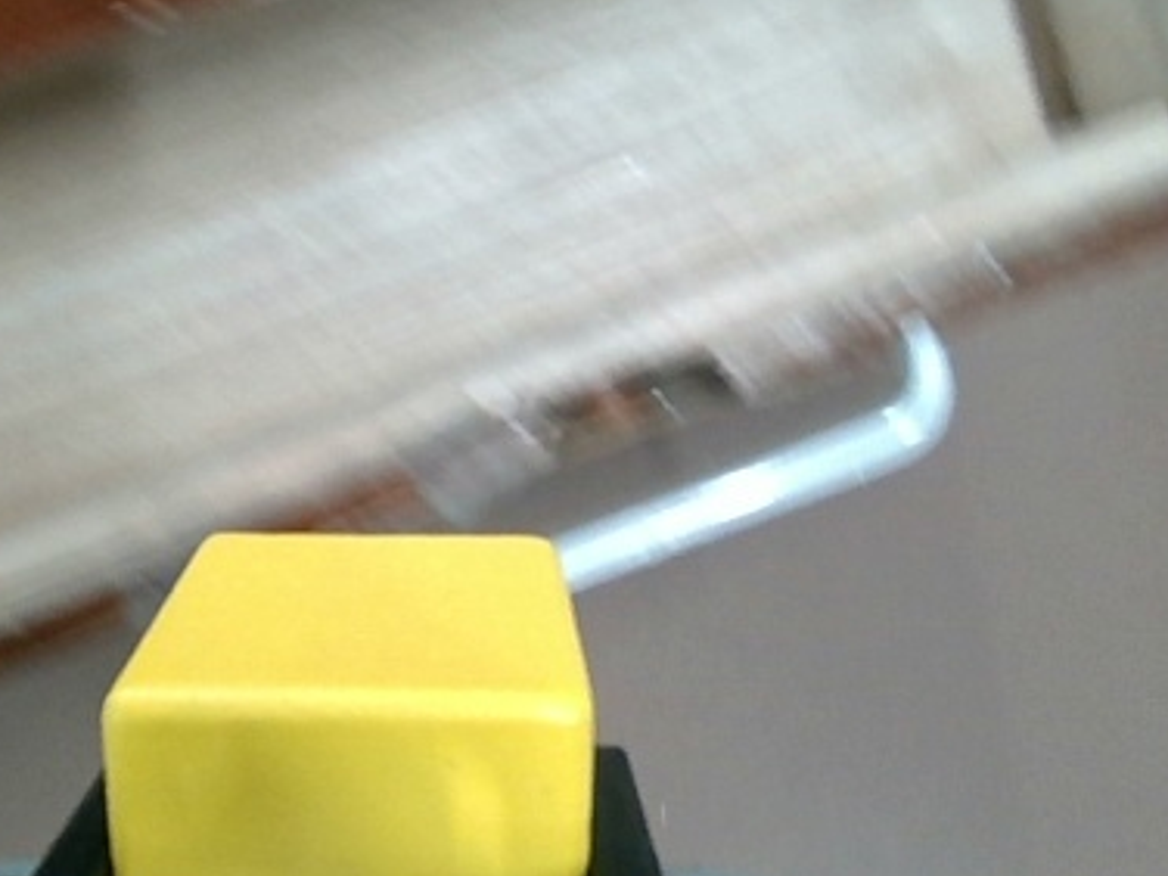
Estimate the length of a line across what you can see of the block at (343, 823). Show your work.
Physical size ≈ 5.0 cm
Edges: (110, 823), (591, 823)
Size in pixels = 591 - 110 = 481 px
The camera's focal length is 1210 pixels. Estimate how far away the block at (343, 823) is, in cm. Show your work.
Depth = focal length * physical size / size in pixels = 1210 * 5.0 / 481 = 12.6 cm
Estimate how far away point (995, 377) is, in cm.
44.3
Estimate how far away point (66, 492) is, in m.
0.292
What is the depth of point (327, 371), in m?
0.296
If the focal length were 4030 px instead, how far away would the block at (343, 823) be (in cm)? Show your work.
Depth = focal length * physical size / size in pixels = 4030 * 5.0 / 481 = 41.9 cm
